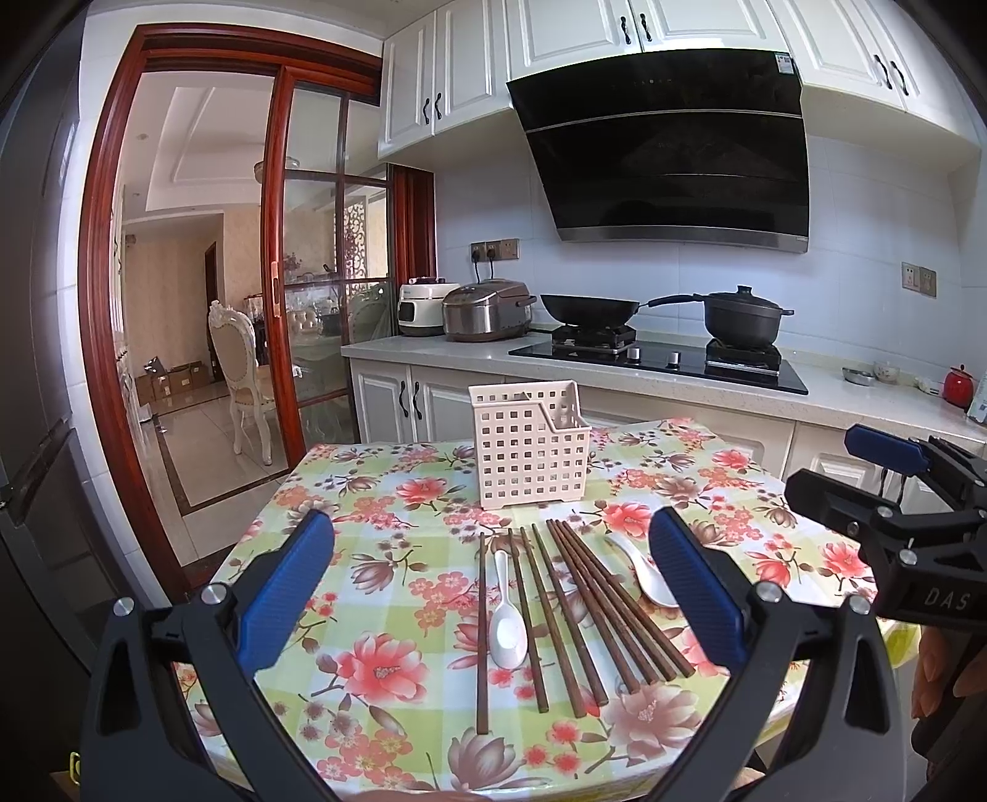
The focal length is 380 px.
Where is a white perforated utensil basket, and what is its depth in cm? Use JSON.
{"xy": [532, 432], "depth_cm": 46.1}
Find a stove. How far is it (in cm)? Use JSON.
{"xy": [611, 346], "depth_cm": 104.5}
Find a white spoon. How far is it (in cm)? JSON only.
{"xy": [649, 577], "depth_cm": 33.1}
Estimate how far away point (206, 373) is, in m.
4.477
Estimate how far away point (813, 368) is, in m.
0.873
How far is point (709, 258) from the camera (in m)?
1.100
